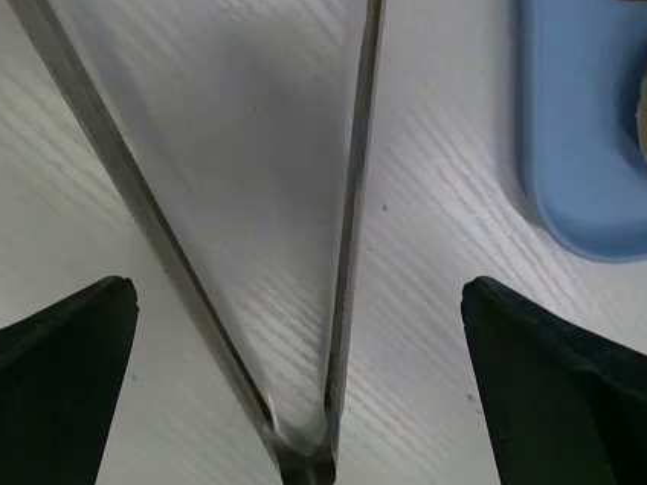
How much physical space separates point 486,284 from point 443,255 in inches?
2.57

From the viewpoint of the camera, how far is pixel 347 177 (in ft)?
0.625

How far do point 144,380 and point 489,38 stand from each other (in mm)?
159

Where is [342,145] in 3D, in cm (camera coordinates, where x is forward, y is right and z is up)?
(18.7, 0.6, 3.0)

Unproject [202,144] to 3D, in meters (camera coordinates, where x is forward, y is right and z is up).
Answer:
(0.182, -0.037, 0.030)

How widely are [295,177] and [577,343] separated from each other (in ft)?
0.362

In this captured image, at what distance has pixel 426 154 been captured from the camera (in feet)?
0.626

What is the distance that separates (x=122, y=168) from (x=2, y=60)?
4.5 centimetres

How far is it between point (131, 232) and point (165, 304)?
1.04 inches

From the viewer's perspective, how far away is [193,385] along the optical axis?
208mm

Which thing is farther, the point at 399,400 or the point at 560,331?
the point at 399,400

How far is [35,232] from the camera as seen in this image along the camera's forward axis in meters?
0.186

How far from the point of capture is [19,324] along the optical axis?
0.361 feet

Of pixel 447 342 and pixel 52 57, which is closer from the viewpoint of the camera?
pixel 52 57

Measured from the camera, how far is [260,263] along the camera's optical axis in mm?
196

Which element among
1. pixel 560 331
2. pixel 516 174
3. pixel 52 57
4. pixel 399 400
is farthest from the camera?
pixel 399 400

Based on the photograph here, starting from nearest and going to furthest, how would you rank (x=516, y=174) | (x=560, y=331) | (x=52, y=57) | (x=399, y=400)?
(x=560, y=331), (x=52, y=57), (x=516, y=174), (x=399, y=400)

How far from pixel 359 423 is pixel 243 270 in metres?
0.073

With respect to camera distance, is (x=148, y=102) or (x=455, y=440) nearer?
(x=148, y=102)

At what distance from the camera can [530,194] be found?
0.194 meters

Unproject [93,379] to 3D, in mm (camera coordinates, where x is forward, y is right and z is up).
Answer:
(127, -49, -29)

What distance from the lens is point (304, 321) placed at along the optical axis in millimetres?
205

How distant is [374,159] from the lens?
190 mm
